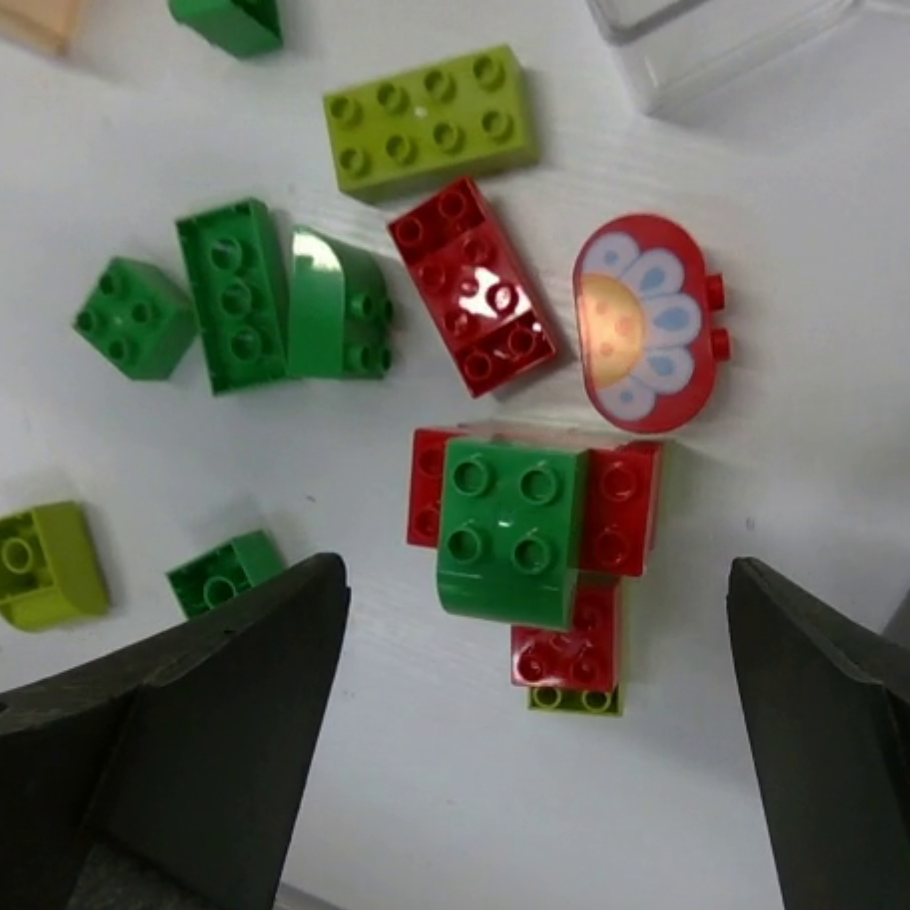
Were the photo reflected across its vertical midline, where would the square green brick seen at x=38, y=559 end up, right or left?
[1] left
[2] right

[2]

In the camera image, which side of the yellow-green brick seen at x=420, y=128, right or left, is the one nearer the gripper?
[1] right
[2] left

[1]

If the yellow-green brick seen at x=420, y=128 drifted to the left in the image and the square green brick seen at x=38, y=559 didn't move, would the two get closer horizontally?
[1] yes
[2] no

[1]

